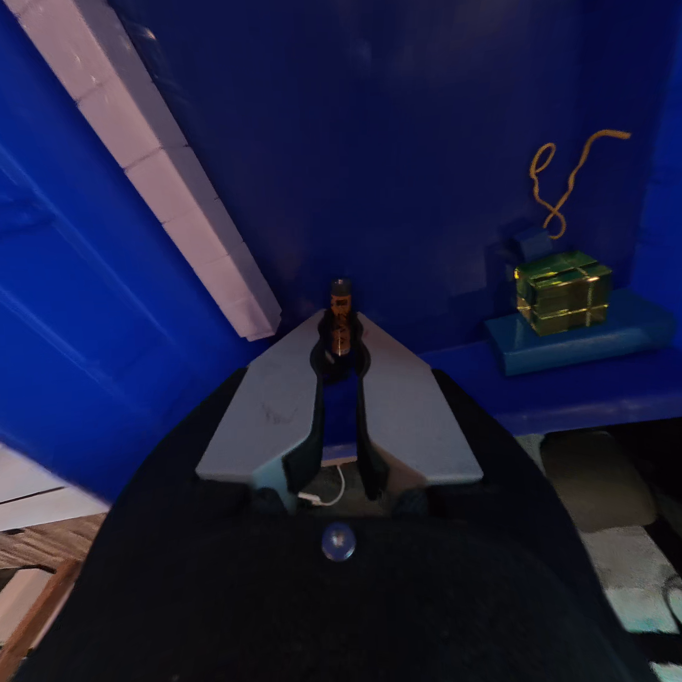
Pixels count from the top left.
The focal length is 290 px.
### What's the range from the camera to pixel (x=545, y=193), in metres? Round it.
0.11 m

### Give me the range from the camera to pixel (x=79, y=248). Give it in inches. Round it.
4 in

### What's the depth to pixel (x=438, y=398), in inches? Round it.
3 in

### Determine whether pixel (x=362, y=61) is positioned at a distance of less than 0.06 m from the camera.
No

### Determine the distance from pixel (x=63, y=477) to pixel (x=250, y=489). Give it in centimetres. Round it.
6 cm

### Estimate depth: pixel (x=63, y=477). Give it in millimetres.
80 mm

